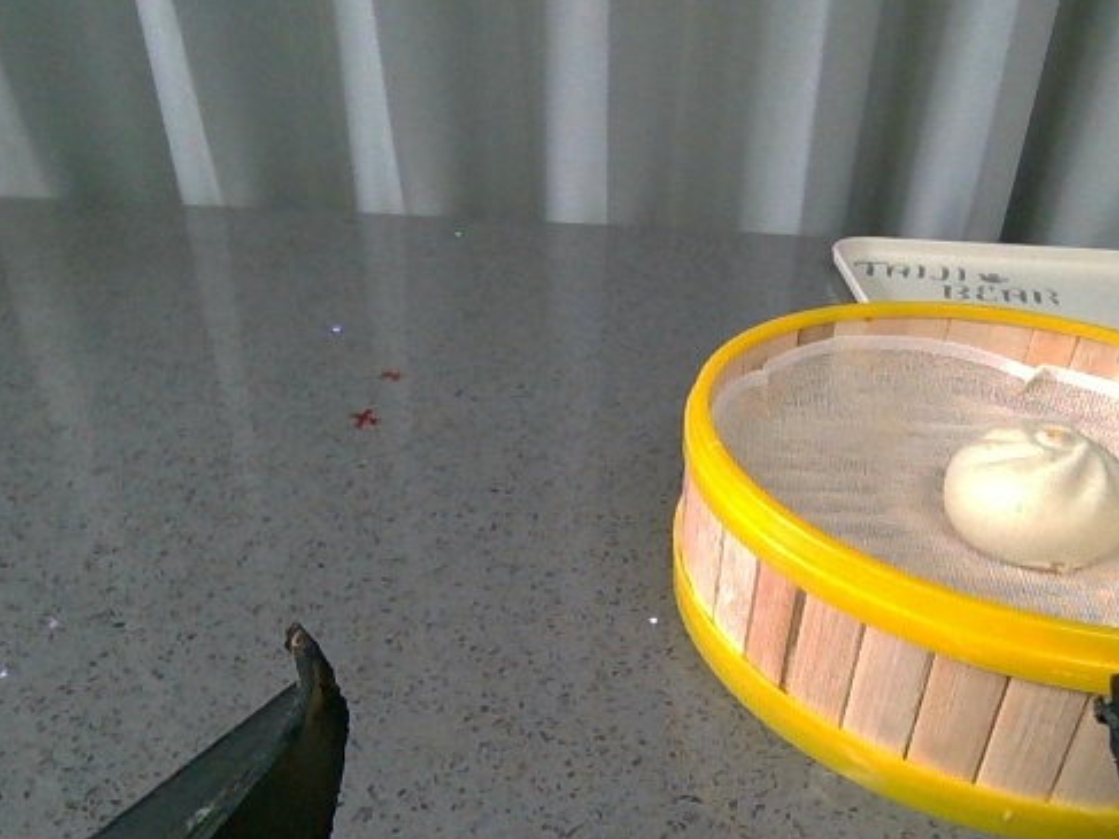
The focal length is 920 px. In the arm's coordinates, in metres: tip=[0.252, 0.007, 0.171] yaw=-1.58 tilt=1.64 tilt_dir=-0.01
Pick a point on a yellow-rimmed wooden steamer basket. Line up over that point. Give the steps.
Yellow-rimmed wooden steamer basket: pixel (943, 695)
Going straight down, the gripper lands: below the image
Gap right in the image ≈ 0.067 m
Gap up in the image ≈ 0.096 m
Image right, in the arm's axes = (cos(yaw), sin(yaw)) = (cos(-1.58), sin(-1.58)) = (-0.009, -1.000)
Image up, in the arm's axes = (-sin(yaw), cos(yaw)) = (1.000, -0.009)
Move = gap right × image right + gap up × image up = 0.067 × (-0.009, -1.000) + 0.096 × (1.000, -0.009) = (0.095, -0.068) m
Goal = tip + move = (0.252, 0.007) + (0.095, -0.068) = (0.347, -0.061) m
Distance to move = √(0.095² + (-0.068)²) = 0.117 m
Lined up already (within 0.02 m)? 0.117 ≥ 0.02, so no
